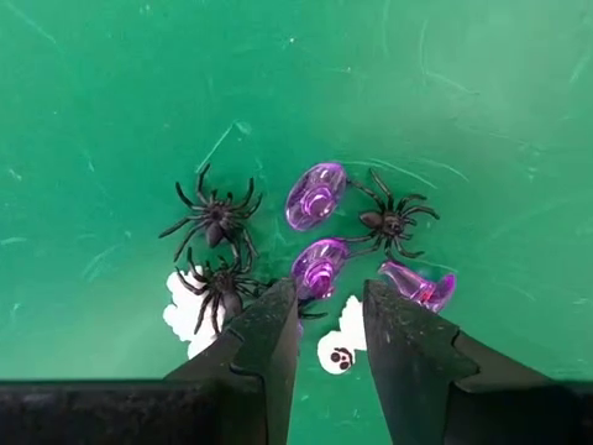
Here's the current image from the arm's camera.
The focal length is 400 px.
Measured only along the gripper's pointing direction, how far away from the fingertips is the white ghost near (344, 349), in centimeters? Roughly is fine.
The white ghost near (344, 349): 2 cm.
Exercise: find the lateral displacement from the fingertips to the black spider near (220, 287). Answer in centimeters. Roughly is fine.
About 3 cm left.
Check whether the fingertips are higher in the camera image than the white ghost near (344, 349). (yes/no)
Yes.
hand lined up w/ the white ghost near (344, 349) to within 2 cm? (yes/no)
no
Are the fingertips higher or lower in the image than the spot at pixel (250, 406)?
In the image, the fingertips appear higher than the spot at pixel (250, 406).
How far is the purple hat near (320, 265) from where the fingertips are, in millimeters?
Close to 25 mm.
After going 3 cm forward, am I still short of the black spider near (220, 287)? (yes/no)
no
